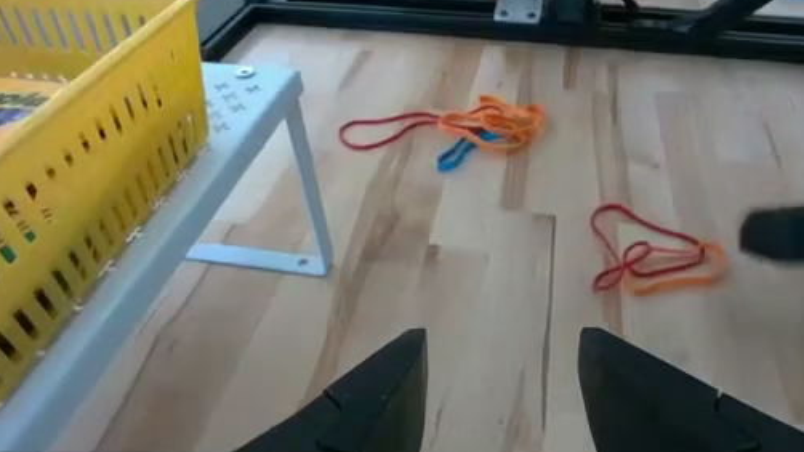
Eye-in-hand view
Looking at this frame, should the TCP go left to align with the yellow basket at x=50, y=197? Yep
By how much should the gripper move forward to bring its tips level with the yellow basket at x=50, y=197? Around 1.2 in to go.
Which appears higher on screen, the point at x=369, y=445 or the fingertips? In the picture, the fingertips appear higher than the point at x=369, y=445.
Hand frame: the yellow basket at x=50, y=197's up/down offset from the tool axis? 1.0 in up in the wrist view.
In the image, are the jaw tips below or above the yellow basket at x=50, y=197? In the image, the jaw tips are below the yellow basket at x=50, y=197.
